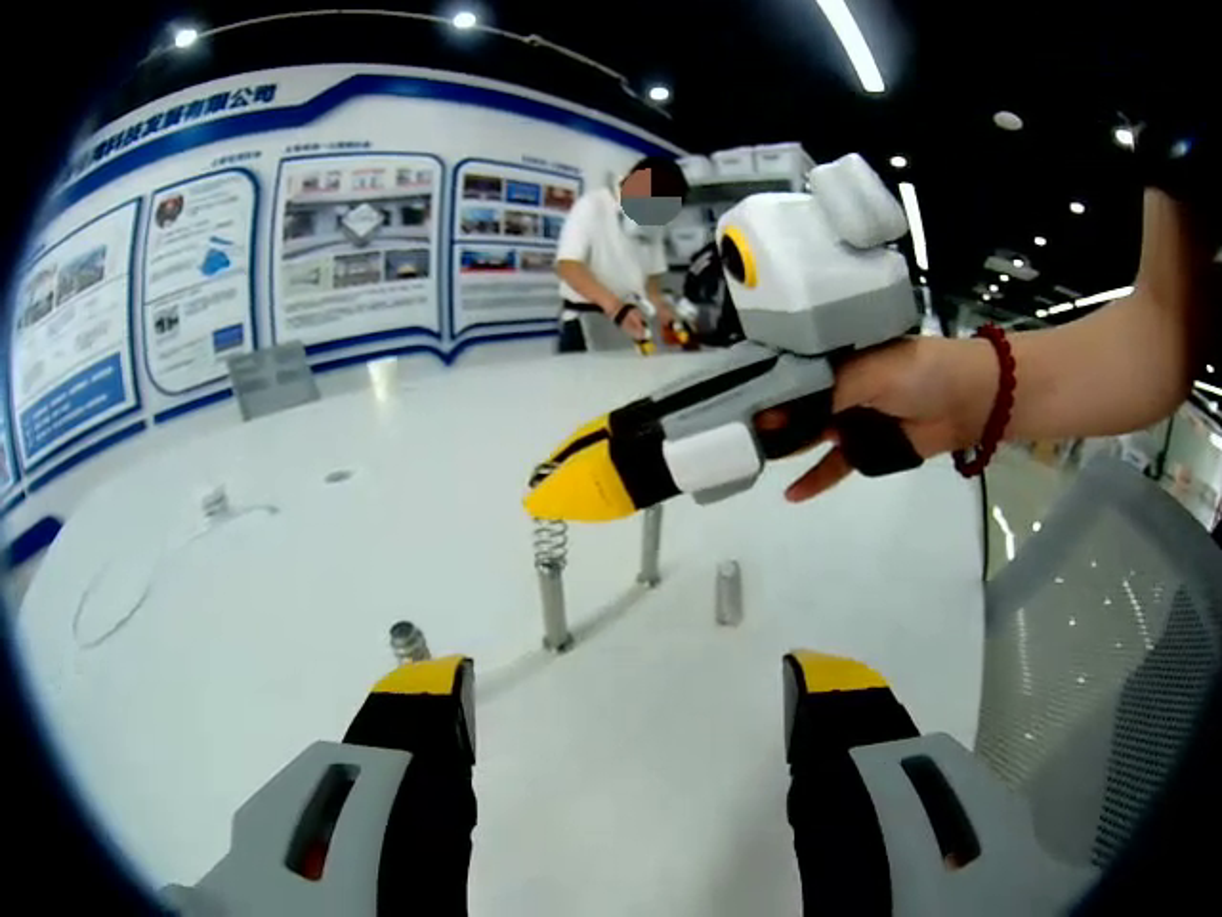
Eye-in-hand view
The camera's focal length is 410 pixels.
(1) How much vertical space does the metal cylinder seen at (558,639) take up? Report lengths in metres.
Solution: I'd say 0.055 m.
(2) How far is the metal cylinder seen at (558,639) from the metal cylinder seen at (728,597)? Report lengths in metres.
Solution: Around 0.109 m, point to point.
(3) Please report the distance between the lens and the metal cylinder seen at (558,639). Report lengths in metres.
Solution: Around 0.203 m.
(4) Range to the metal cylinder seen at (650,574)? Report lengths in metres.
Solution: Roughly 0.260 m from the viewpoint.
